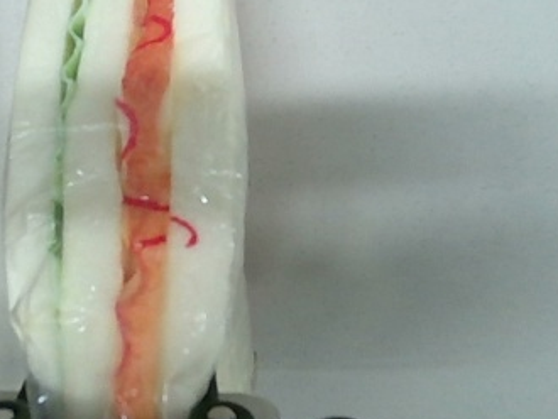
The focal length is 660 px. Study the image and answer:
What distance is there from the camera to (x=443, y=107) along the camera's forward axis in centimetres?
23.2

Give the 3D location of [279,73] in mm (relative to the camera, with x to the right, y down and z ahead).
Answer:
(0, -46, 220)

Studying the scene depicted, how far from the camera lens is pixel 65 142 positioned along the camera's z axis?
0.392ft

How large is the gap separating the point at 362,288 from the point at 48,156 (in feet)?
0.499

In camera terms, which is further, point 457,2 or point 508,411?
point 508,411

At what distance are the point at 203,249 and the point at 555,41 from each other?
16.7 cm

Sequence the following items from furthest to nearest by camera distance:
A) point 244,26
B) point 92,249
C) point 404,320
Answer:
1. point 404,320
2. point 244,26
3. point 92,249

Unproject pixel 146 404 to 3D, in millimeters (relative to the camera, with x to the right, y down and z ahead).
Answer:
(-23, 33, 111)

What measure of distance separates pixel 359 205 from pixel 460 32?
67 millimetres

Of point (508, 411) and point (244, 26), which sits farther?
point (508, 411)

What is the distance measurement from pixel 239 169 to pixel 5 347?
15.8 centimetres

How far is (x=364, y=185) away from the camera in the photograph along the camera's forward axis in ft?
0.775

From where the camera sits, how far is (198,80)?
124mm

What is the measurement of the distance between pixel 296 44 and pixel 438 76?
0.050 metres

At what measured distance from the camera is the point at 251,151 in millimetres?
227

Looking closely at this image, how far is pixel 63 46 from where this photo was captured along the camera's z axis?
5.02 inches

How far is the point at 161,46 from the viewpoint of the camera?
127 mm

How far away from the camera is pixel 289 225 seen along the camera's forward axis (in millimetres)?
237

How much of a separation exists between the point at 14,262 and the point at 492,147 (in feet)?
0.575

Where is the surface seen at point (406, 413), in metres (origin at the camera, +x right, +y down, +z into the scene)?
(0.047, 0.076, 0.265)

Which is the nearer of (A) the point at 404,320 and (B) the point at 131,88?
(B) the point at 131,88

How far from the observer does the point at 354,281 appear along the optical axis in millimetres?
246

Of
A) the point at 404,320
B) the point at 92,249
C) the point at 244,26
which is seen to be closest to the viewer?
the point at 92,249
